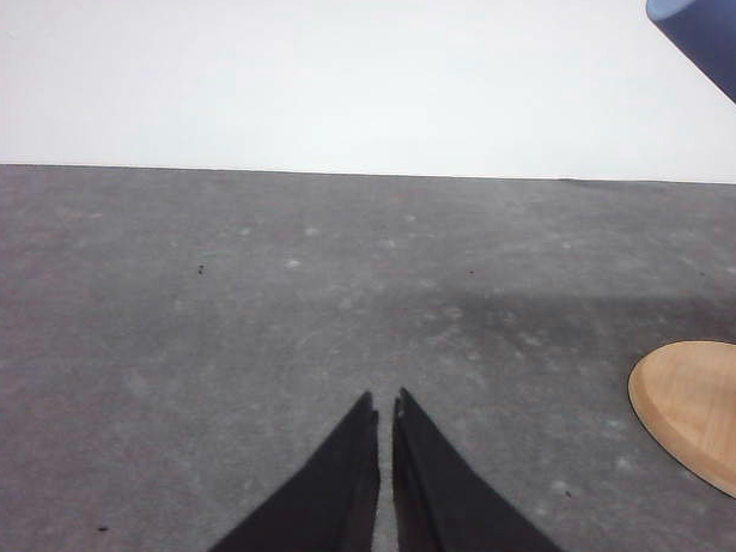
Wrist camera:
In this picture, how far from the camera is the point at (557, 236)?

Approx. 23 in

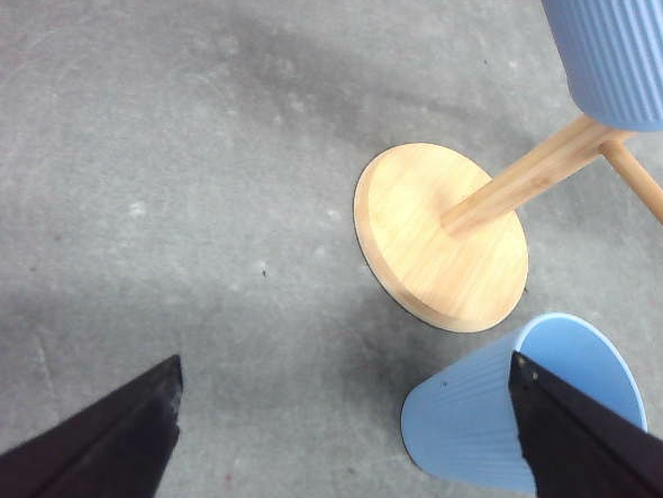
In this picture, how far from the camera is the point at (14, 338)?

Approx. 10 in

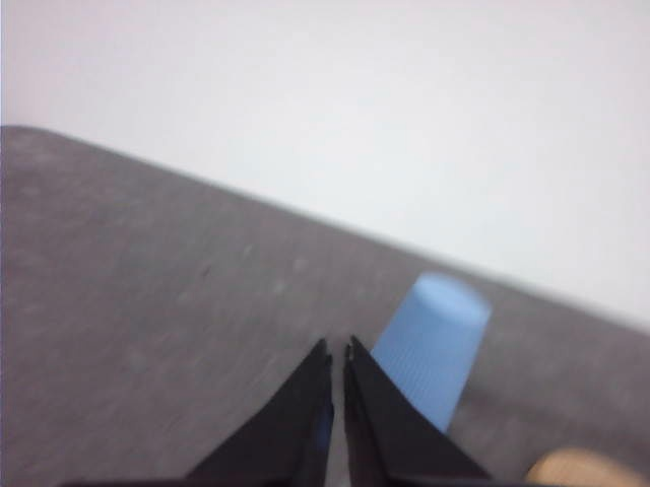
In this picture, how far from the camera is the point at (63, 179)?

Approx. 22 in

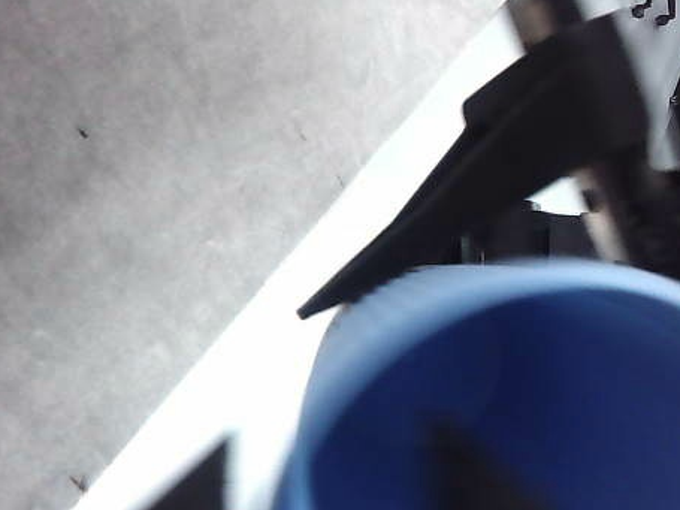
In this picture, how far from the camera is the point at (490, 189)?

Approx. 7 in

